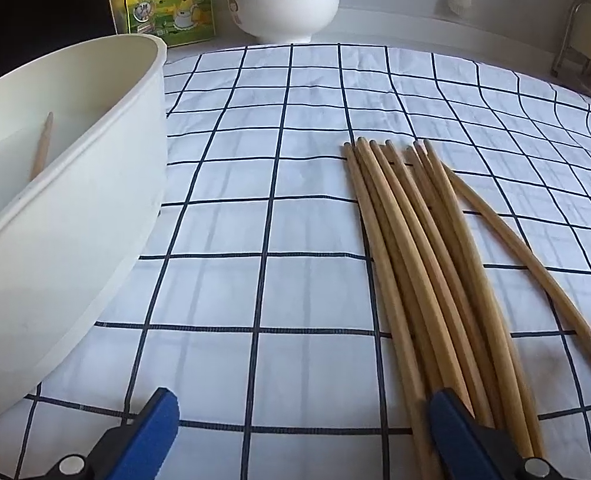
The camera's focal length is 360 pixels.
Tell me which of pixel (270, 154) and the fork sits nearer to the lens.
can't see any fork

